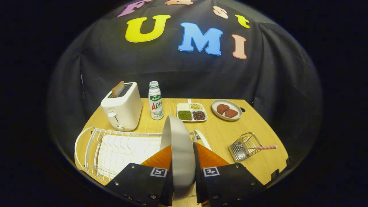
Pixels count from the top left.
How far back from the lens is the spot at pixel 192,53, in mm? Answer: Looks like 563mm.
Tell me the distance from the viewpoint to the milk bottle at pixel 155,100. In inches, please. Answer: Around 14.2in.
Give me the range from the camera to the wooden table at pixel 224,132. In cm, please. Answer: 39.9cm, roughly.
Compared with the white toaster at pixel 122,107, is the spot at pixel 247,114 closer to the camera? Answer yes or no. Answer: No.
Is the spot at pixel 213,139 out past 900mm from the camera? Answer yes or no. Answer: No.
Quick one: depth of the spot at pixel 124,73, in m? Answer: Roughly 0.507m.
